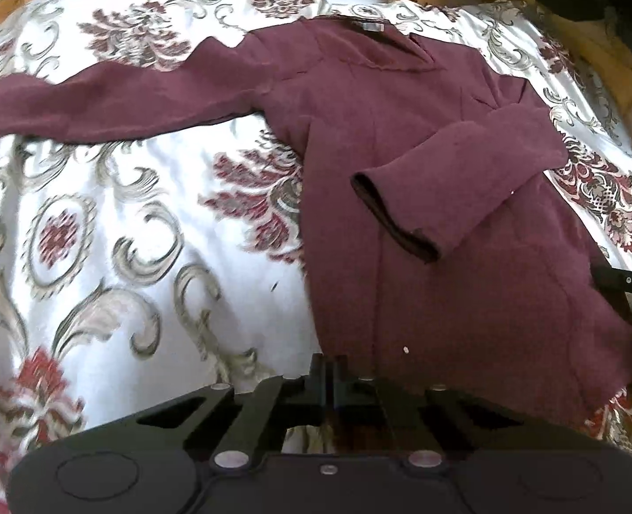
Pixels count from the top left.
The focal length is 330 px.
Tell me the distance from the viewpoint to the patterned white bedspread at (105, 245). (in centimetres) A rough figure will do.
19 cm
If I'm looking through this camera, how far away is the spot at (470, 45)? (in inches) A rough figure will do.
17 in
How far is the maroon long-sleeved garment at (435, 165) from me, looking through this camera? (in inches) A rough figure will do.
10 in
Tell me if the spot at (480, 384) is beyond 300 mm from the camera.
Nope
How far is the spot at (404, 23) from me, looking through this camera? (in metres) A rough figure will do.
0.44 m
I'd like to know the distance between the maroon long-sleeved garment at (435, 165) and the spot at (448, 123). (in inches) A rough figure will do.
4 in
